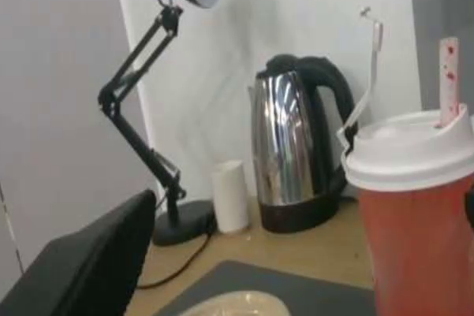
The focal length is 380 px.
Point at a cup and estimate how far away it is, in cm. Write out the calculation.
Location: (229, 179)
Edges: (213, 199), (247, 194)
Size in pixels = √((247 - 213)² + (199 - 194)²) = 34 px
Actual size ≈ 6.7 cm
Depth = focal length · actual size / size in pixels = 380 · 6.7 / 34 = 74.9 cm
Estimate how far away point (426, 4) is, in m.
0.65
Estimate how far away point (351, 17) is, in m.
0.69
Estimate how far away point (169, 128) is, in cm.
112.8
